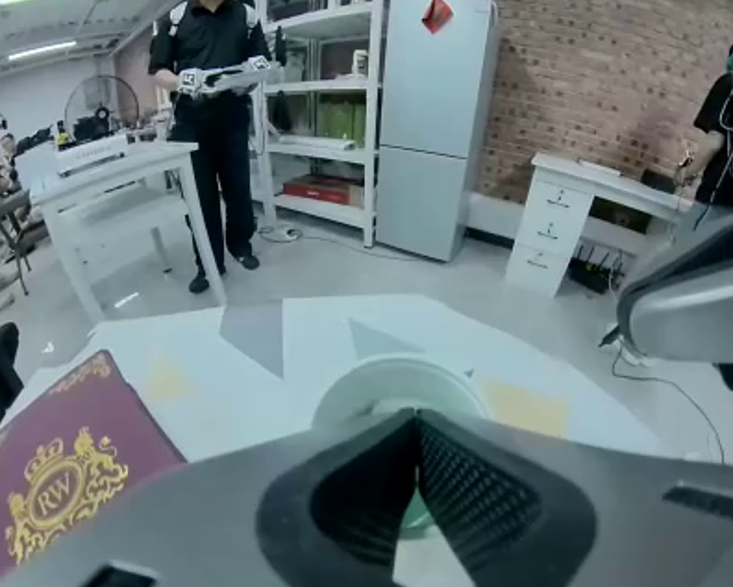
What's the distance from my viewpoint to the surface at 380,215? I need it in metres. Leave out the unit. 1.728
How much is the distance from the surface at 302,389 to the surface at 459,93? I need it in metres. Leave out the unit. 1.449
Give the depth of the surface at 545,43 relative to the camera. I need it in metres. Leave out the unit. 1.089
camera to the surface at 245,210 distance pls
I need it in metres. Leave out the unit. 1.540
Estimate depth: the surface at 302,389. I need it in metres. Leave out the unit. 0.207
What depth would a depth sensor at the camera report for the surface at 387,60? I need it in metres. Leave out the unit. 1.167
